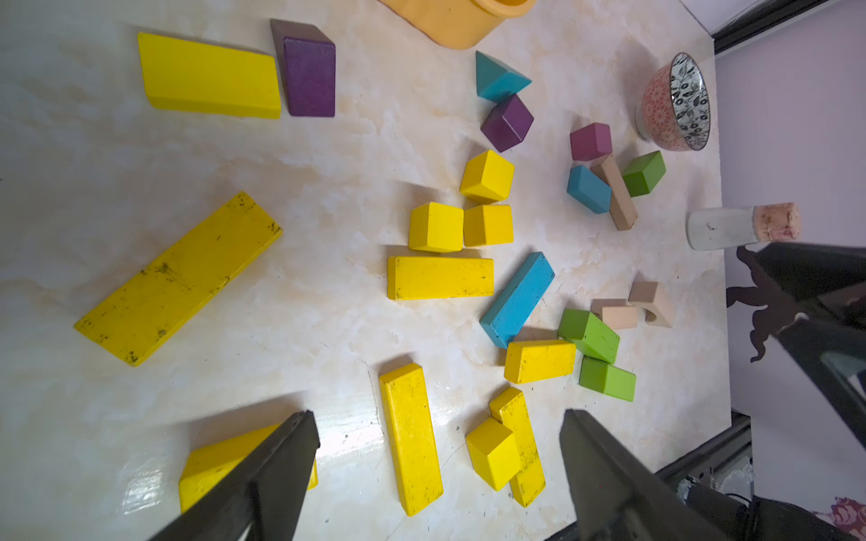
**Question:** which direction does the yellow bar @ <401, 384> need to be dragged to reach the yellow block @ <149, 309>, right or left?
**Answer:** left

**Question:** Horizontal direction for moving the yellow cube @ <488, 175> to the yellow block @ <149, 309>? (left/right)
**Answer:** left

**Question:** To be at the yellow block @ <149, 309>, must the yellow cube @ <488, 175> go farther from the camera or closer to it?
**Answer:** closer

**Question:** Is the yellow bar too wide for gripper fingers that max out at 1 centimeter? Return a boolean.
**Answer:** True

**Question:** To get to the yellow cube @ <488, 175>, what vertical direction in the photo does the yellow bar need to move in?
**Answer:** up

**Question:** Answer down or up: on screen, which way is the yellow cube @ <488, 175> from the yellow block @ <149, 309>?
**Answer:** up

